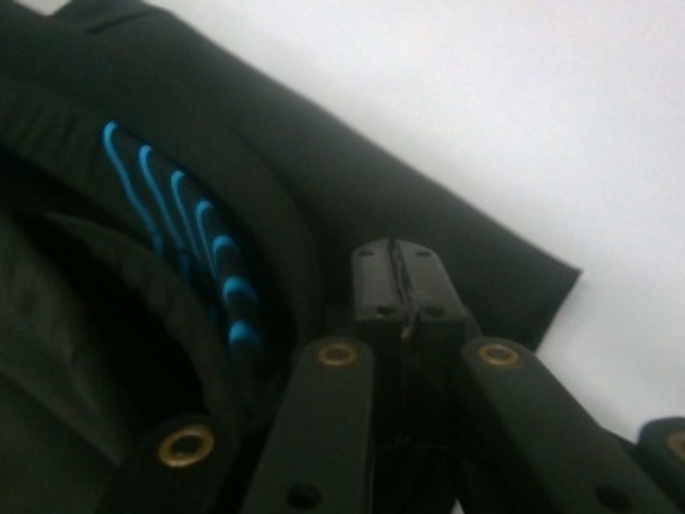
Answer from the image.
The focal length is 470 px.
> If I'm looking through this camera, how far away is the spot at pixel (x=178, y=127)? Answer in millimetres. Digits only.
160
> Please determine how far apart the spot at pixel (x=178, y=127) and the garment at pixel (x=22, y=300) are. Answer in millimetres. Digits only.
74
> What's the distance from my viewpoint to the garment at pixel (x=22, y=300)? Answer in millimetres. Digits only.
143
